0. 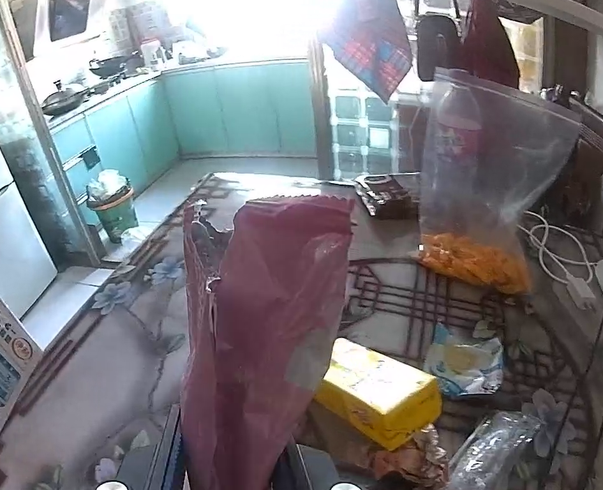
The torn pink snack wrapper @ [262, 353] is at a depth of 8 cm.
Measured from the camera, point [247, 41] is 279 cm away.
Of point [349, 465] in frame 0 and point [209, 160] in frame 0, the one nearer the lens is point [349, 465] in frame 0.
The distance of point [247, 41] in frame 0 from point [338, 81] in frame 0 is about 207 cm.
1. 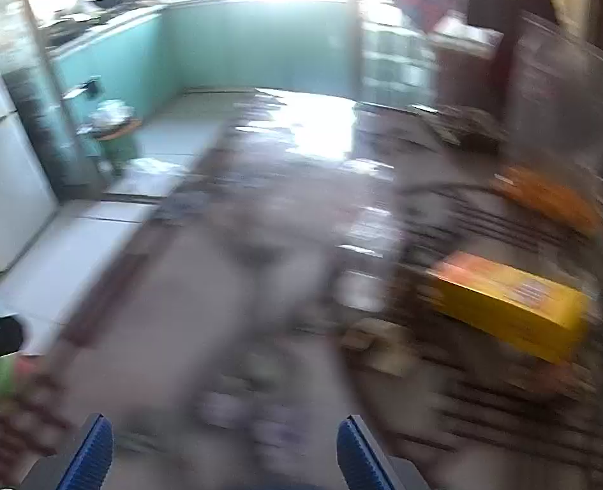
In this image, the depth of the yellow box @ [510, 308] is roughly 27 cm.
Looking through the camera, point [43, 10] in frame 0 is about 178 cm away.
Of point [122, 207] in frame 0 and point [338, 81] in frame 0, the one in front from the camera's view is point [338, 81] in frame 0.
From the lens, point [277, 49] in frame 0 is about 267 cm away.
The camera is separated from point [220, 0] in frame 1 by 226 cm.
